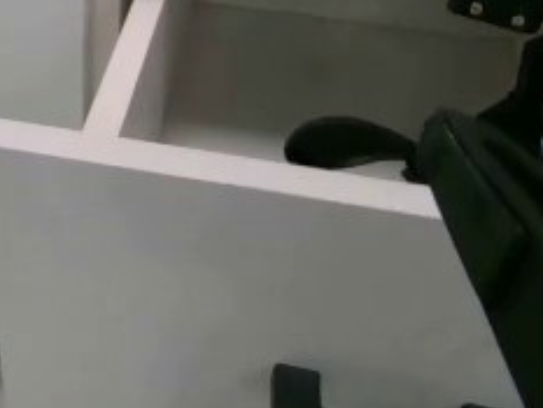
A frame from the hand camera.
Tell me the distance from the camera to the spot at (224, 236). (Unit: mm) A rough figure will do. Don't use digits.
Two hundred ninety-five millimetres.
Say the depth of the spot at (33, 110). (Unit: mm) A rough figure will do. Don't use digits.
Five hundred eleven millimetres.
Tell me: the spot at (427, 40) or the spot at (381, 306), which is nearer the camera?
The spot at (381, 306).
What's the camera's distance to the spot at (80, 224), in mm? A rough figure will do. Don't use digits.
Two hundred ninety-eight millimetres.
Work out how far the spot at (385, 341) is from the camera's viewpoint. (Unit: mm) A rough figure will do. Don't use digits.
Three hundred thirty-three millimetres.
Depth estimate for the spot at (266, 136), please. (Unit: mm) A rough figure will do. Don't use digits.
Five hundred ninety-two millimetres.
